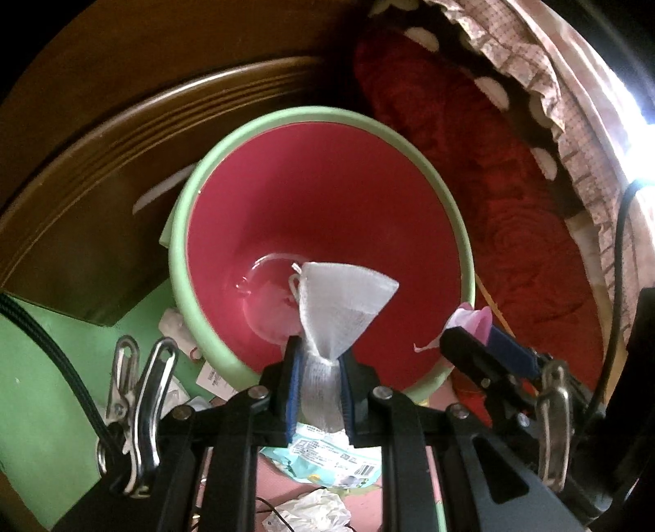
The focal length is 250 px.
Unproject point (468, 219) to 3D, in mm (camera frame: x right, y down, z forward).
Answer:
(162, -63, 229)

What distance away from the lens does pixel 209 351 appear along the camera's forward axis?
0.367ft

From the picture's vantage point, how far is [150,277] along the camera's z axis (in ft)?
0.960

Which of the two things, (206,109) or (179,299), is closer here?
(179,299)

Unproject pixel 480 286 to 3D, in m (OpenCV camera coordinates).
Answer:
(0.206, 0.011, 0.267)

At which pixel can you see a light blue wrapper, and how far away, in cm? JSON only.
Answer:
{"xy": [324, 463], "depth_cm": 28.6}

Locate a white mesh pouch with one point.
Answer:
[344, 299]

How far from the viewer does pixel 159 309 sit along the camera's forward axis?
1.058ft

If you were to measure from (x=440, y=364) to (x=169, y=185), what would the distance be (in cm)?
27.0

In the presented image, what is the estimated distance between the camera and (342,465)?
29.2cm

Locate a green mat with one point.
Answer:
[49, 368]

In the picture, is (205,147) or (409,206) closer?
(205,147)

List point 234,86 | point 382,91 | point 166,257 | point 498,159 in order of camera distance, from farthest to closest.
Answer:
point 166,257
point 382,91
point 498,159
point 234,86

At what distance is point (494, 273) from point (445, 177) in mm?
127

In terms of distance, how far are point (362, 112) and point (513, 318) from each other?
1.036 feet

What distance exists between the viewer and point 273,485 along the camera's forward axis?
0.964ft

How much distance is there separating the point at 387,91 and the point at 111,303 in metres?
0.409

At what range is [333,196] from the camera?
266mm

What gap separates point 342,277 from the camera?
4.32 inches

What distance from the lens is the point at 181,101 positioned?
0.401ft
